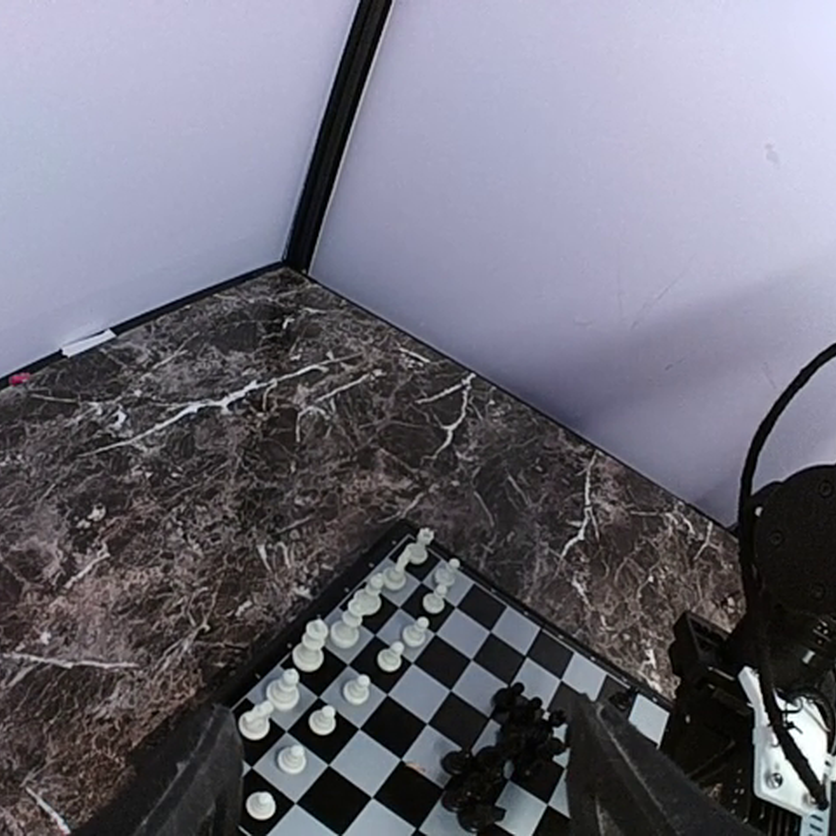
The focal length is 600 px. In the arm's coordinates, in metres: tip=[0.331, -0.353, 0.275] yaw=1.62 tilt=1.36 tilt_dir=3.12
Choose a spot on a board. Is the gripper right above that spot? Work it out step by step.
Board: pixel (373, 779)
Going straight down, the gripper lands: below the picture
Offset right in the picture: about 0.061 m
Offset up in the picture: about 0.077 m
Picture right, in the arm's axes = (cos(yaw), sin(yaw)) = (cos(1.62), sin(1.62)) = (-0.049, 0.999)
Picture up, in the arm's axes = (-sin(yaw), cos(yaw)) = (-0.999, -0.049)
Move = offset right * picture right + offset up * picture up = 0.061 * (-0.049, 0.999) + 0.077 * (-0.999, -0.049) = (-0.080, 0.057) m
Goal = tip + move = (0.331, -0.353) + (-0.080, 0.057) = (0.251, -0.296) m
Distance to move = sqrt((-0.080)^2 + 0.057^2) = 0.098 m
Lined up (within 0.02 m)? 0.098 >= 0.02, so no
